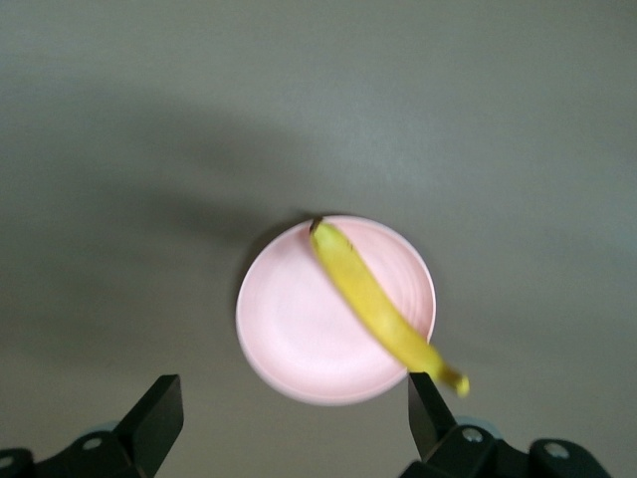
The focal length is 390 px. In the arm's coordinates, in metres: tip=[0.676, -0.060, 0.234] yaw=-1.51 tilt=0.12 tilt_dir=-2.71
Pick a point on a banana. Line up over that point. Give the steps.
Banana: pixel (373, 310)
Going straight down, the gripper lands at: (297, 250)
Gap right in the picture ≈ 0.072 m
Gap up in the picture ≈ -0.055 m
Picture right, in the arm's axes = (cos(yaw), sin(yaw)) = (cos(-1.51), sin(-1.51)) = (0.061, -0.998)
Picture up, in the arm's axes = (-sin(yaw), cos(yaw)) = (0.998, 0.061)
Move = gap right × picture right + gap up × picture up = 0.072 × (0.061, -0.998) + (-0.055) × (0.998, 0.061) = (-0.050, -0.075) m
New position = tip + move = (0.676, -0.060) + (-0.050, -0.075) = (0.626, -0.135) m
Distance to move = √((-0.050)² + (-0.075)²) = 0.090 m
Lined up to begin with (within 0.02 m)? 0.090 ≥ 0.02, so no
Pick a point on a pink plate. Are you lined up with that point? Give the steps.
Pink plate: pixel (290, 330)
Going straight down, the gripper lands at: (297, 250)
Gap right in the picture ≈ -0.010 m
Gap up in the picture ≈ -0.086 m
Picture right, in the arm's axes = (cos(yaw), sin(yaw)) = (cos(-1.51), sin(-1.51)) = (0.061, -0.998)
Picture up, in the arm's axes = (-sin(yaw), cos(yaw)) = (0.998, 0.061)
Move = gap right × picture right + gap up × picture up = -0.010 × (0.061, -0.998) + (-0.086) × (0.998, 0.061) = (-0.086, 0.005) m
New position = tip + move = (0.676, -0.060) + (-0.086, 0.005) = (0.590, -0.055) m
Distance to move = √((-0.086)² + 0.005²) = 0.086 m
Lined up (within 0.02 m)? 0.086 ≥ 0.02, so no
